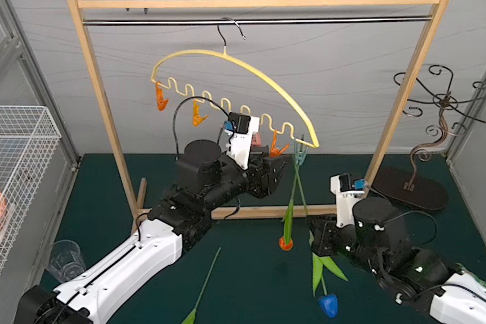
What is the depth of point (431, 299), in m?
0.528
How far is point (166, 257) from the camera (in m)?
0.569
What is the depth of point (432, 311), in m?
0.543
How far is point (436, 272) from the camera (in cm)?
55.3
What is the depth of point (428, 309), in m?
0.544
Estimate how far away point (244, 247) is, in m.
1.034
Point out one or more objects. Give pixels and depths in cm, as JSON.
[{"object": "dark metal jewelry stand", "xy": [410, 185], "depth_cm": 113.8}]
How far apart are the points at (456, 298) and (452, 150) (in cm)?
86.3
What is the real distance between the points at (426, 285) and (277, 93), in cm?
39.5
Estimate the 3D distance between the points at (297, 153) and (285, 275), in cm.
35.5
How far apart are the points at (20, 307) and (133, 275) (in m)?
0.128
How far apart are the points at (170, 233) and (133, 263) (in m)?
0.073
